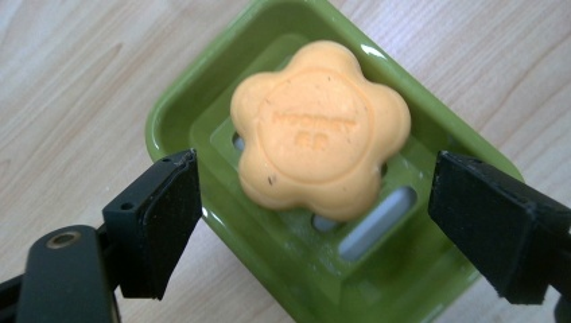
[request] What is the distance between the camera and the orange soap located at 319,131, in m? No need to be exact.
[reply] 0.10 m.
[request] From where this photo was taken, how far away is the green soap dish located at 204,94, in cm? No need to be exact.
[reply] 12 cm.
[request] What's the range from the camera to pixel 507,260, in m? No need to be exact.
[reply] 0.07 m.
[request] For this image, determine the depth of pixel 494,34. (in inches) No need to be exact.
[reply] 5 in.
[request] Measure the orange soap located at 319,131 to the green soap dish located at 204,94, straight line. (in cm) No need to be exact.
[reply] 6 cm.
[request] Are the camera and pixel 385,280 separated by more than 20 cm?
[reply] No.
